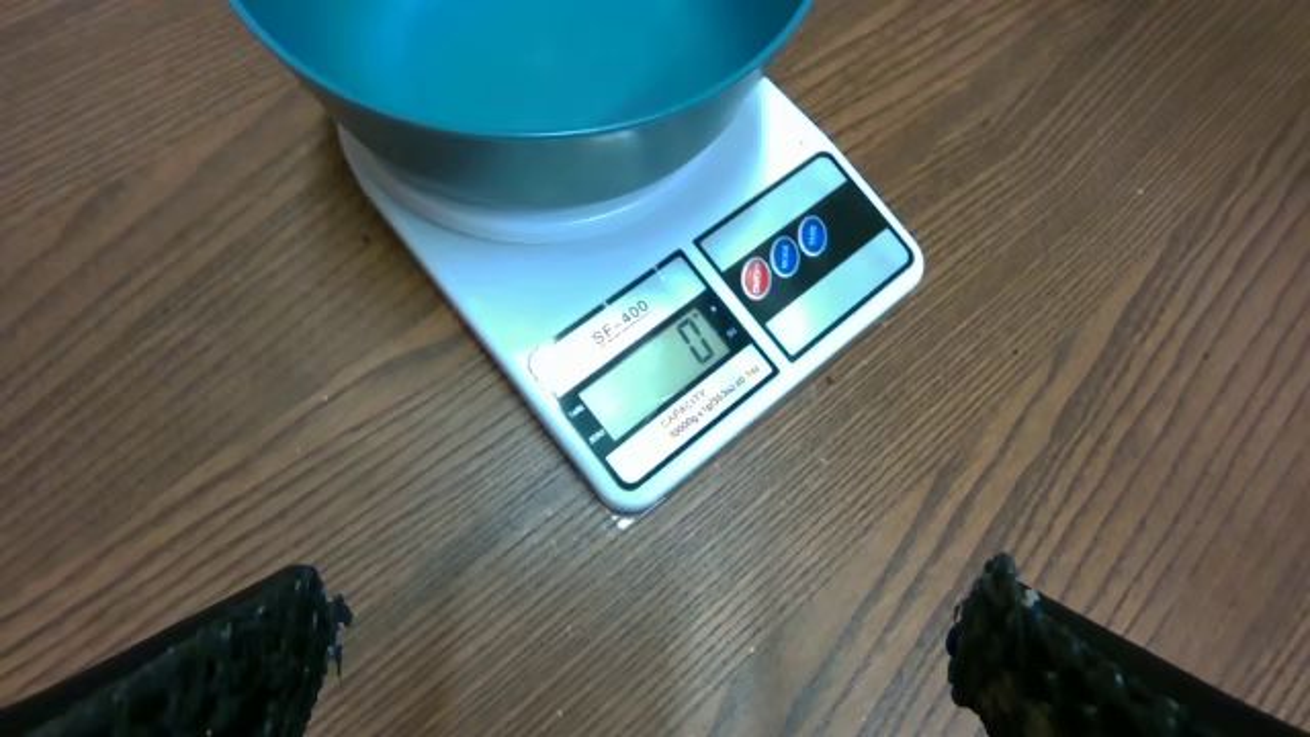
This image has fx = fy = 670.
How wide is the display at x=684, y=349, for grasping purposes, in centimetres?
It measures about 2.0 cm.
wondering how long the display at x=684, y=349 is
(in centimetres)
5.0 cm.
